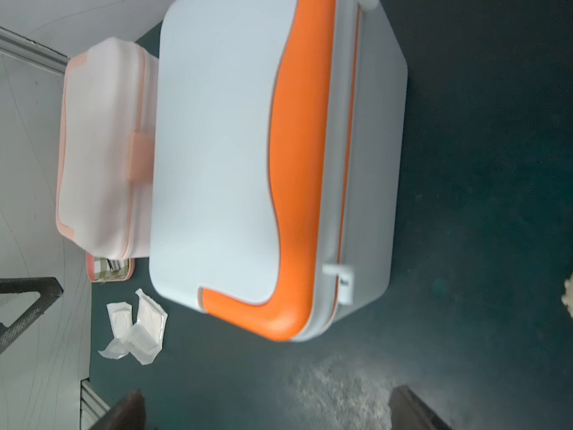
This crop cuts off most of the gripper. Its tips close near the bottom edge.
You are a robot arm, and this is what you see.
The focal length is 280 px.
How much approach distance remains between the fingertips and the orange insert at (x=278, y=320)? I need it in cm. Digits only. 5.5
